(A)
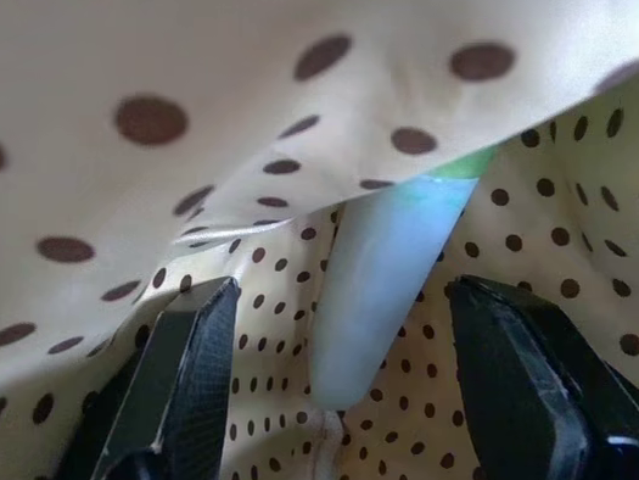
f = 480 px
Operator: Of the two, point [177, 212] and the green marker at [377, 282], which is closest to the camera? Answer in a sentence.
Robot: Between point [177, 212] and the green marker at [377, 282], the one more in the foreground is point [177, 212].
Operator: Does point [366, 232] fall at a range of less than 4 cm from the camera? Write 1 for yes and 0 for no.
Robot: 0
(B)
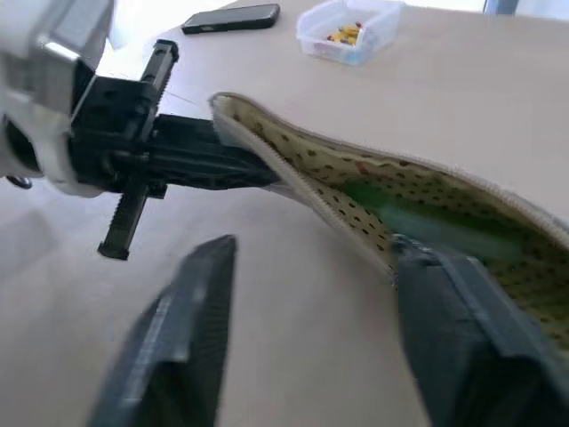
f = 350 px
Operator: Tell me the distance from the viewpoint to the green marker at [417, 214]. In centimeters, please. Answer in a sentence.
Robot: The photo places the green marker at [417, 214] at a depth of 17.0 cm.
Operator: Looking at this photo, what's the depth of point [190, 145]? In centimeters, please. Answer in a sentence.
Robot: In camera coordinates, point [190, 145] has a depth of 17.7 cm.
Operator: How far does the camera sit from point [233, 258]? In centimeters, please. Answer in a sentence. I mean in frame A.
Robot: The distance between the camera and point [233, 258] comes out to 10.5 cm.
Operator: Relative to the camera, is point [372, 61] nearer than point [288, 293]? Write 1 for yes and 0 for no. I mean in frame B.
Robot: 0
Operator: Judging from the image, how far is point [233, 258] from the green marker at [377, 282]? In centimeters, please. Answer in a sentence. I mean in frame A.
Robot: The Euclidean distance from point [233, 258] to the green marker at [377, 282] measures 3.2 cm.
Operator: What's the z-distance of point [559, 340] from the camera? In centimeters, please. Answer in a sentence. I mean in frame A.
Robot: Point [559, 340] is at a depth of 7.3 cm.
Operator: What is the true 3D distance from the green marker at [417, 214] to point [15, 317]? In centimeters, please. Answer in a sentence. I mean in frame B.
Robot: As the crow flies, the green marker at [417, 214] to point [15, 317] is 26.8 cm.
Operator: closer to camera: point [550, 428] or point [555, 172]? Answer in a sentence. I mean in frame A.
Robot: In the comparison between point [550, 428] and point [555, 172], the closer to the camera is point [550, 428].
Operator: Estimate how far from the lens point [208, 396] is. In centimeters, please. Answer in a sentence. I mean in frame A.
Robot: Point [208, 396] appears at a camera distance of 8.0 cm.
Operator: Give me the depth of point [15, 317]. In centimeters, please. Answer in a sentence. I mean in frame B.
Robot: In camera coordinates, point [15, 317] has a depth of 23.8 cm.
